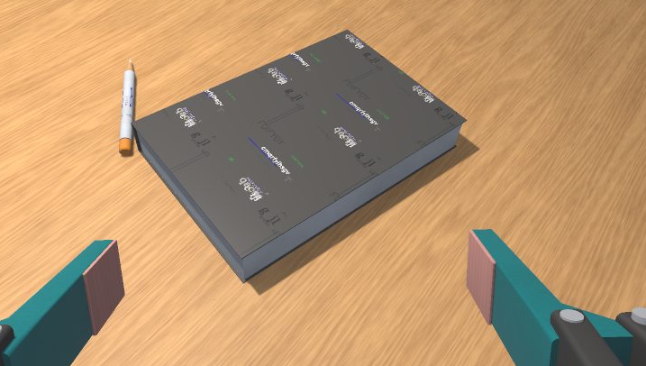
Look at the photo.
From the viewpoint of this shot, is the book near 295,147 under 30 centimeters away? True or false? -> False
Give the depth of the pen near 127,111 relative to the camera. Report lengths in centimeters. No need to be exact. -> Roughly 44 centimeters
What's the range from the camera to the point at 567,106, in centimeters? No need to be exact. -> Roughly 50 centimeters
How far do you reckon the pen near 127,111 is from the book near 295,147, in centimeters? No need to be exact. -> Roughly 15 centimeters
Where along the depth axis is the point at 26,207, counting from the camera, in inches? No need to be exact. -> Roughly 15 inches
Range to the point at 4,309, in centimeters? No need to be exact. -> Roughly 33 centimeters
